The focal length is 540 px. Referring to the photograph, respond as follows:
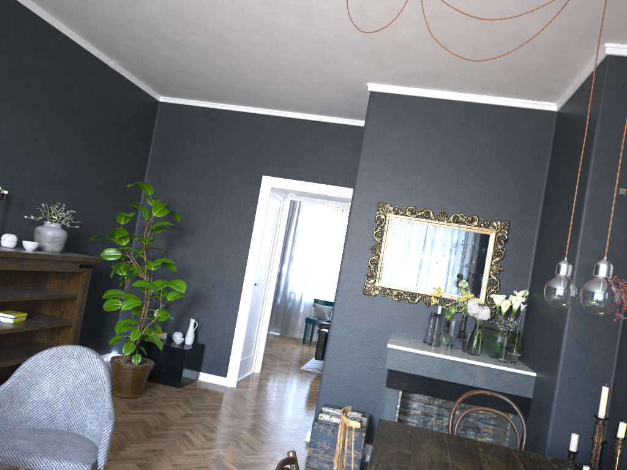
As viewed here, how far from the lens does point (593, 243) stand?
3.15 m

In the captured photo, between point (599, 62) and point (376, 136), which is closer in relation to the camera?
point (599, 62)

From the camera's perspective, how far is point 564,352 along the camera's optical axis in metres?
3.14

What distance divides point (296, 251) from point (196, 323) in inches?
184

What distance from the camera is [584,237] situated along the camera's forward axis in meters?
3.16

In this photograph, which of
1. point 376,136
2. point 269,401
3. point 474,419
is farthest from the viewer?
point 269,401

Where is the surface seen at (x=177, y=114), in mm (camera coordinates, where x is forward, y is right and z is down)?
(6098, -1530, -1456)

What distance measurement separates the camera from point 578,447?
309 centimetres

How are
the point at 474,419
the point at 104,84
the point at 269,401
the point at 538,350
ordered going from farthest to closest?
the point at 269,401 > the point at 104,84 > the point at 474,419 > the point at 538,350

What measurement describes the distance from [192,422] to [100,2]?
3250 millimetres

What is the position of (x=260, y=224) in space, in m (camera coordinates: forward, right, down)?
(5.80, -0.57, -0.21)

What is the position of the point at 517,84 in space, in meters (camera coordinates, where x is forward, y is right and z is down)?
(4.02, 1.51, -1.18)

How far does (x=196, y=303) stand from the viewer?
591cm

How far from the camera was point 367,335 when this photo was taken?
14.5ft

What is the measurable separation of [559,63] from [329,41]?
5.06 ft

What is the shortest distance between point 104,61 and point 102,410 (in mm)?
3598

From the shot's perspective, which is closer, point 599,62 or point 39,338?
point 599,62

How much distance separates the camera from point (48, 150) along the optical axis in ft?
14.8

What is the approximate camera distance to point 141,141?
591 cm

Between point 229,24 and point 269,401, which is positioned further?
point 269,401

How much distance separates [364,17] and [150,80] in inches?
116

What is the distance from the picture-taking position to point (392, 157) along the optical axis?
4495mm

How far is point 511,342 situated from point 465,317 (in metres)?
0.41
